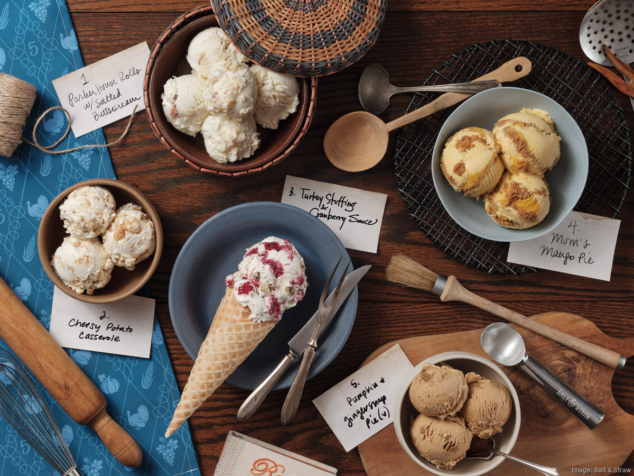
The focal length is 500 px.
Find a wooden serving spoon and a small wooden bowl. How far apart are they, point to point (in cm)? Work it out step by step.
Wooden serving spoon: at (373, 133), depth ≈ 57.8 cm
Small wooden bowl: at (195, 146), depth ≈ 55.5 cm
Offset in the image plane ≈ 20.0 cm
Depth offset = 57.8 - 55.5 = 2.3 cm
Distance = √(offset in the image plane² + depth offset²) = √(20.0² + 2.3²) = 20.1 cm
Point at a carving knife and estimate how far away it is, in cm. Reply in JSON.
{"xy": [298, 346], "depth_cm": 54.9}
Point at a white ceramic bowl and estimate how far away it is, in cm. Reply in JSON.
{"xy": [556, 177], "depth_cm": 56.3}
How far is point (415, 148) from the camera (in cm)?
58.8
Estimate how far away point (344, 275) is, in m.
0.538
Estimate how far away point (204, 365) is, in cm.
52.4
